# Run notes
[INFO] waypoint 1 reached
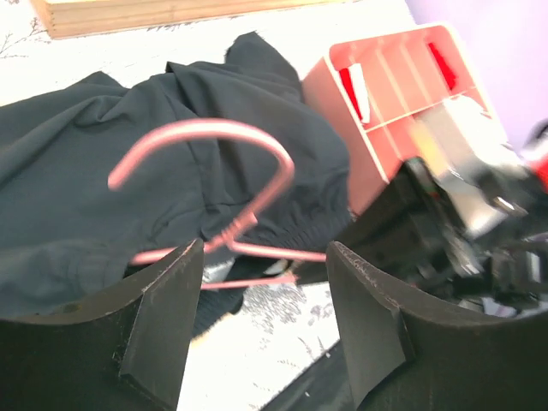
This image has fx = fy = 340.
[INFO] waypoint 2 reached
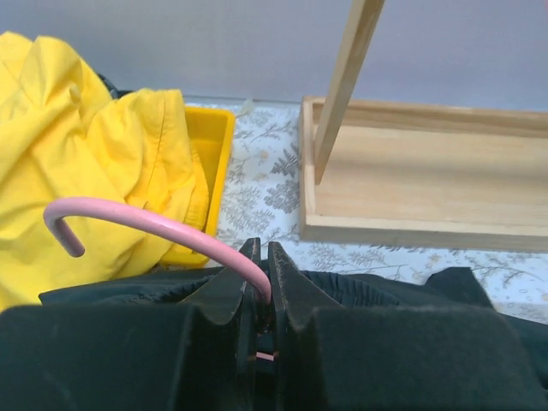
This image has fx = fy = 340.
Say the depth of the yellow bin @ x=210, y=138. 52.8 centimeters
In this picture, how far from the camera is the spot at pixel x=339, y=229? 44.1 centimeters
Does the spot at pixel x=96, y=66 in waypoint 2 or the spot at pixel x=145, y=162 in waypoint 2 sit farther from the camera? The spot at pixel x=96, y=66 in waypoint 2
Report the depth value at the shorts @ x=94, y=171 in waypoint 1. 29.7 centimeters
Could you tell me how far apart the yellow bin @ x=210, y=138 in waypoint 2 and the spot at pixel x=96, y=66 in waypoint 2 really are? 25.3 centimeters
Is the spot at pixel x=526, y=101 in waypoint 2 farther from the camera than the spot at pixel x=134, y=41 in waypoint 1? Yes
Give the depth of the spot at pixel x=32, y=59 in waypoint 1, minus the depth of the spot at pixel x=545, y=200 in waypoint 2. -19.5 centimeters
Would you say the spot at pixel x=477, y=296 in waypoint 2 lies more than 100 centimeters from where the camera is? No
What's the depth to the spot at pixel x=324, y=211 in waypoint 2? 49.7 centimeters
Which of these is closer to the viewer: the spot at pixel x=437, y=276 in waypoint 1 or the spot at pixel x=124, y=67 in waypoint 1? The spot at pixel x=437, y=276 in waypoint 1
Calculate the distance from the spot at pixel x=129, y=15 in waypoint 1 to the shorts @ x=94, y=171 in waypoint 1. 18.8 centimeters
